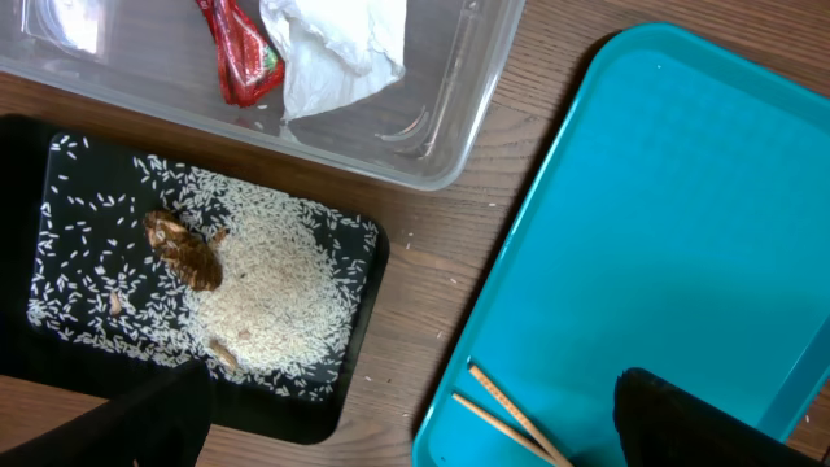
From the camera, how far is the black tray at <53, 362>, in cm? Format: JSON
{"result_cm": 33.0}
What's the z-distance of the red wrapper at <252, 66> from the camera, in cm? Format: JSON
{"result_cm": 27.6}
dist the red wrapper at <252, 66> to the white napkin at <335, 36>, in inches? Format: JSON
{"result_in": 2.4}
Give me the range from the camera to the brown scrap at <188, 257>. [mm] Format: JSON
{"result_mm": 304}
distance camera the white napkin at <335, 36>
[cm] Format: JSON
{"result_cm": 26.3}
